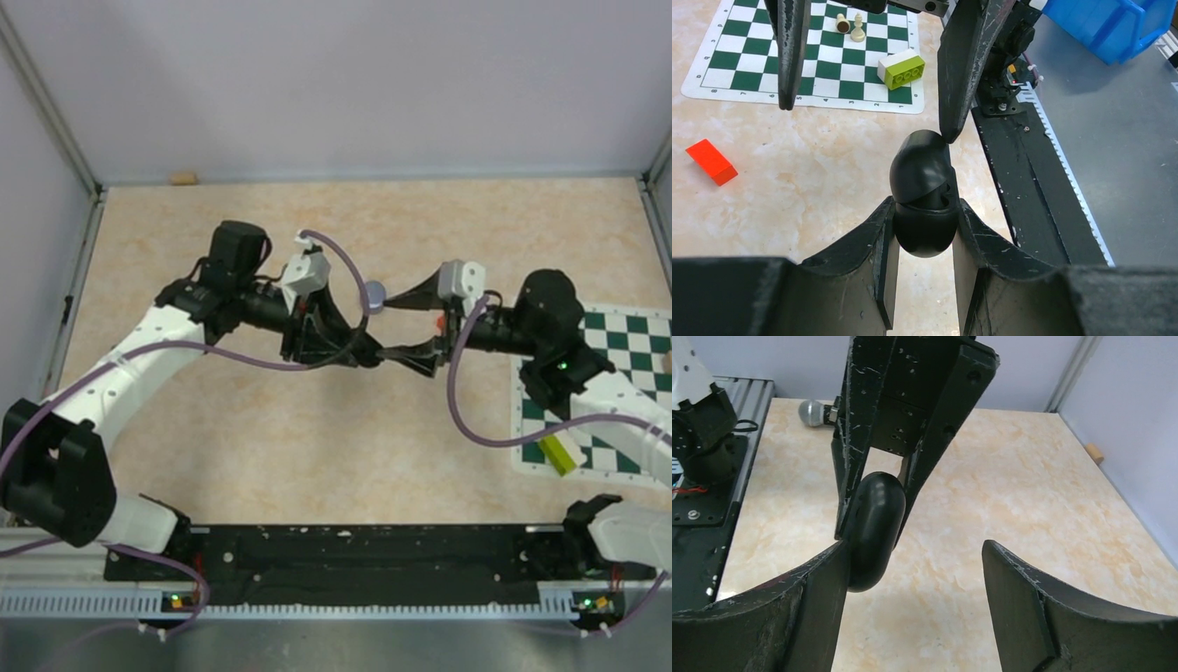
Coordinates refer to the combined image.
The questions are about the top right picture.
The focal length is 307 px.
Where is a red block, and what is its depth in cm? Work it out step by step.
Position in the image: (711, 160)
Endpoints: (695, 143), (729, 180)
Span in pixels = sqrt((729 - 695)^2 + (180 - 143)^2) = 50 px
Physical span ≈ 5.6 cm
Depth = focal length * physical span / span in pixels = 307 * 5.6 / 50 = 34.4 cm
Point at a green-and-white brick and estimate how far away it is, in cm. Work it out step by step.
Position in the image: (901, 68)
Endpoints: (880, 78), (923, 58)
Span in pixels = sqrt((923 - 880)^2 + (78 - 58)^2) = 47 px
Physical span ≈ 7.5 cm
Depth = focal length * physical span / span in pixels = 307 * 7.5 / 47 = 49.0 cm
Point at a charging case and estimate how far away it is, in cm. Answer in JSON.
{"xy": [922, 174], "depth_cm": 10.7}
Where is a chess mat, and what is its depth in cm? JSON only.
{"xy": [810, 60], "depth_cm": 48.0}
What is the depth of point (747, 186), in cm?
36.4
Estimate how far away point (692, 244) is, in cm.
32.2
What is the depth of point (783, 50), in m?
0.11
